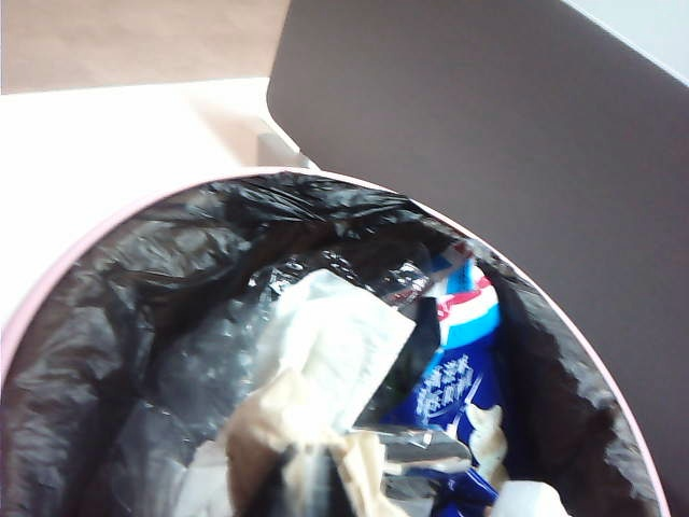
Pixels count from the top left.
Which should a helper touch first if told to work through the objects from left to right in this photo, the liner at pixel (141, 324) or the blue wrapper at pixel (458, 377)?
(1) the blue wrapper (2) the liner
=> (2) the liner
Which side of the blue wrapper at pixel (458, 377), right or left as the camera sees it, would you poke so that it slides closer to the liner at pixel (141, 324)?
(1) left (2) right
=> (2) right
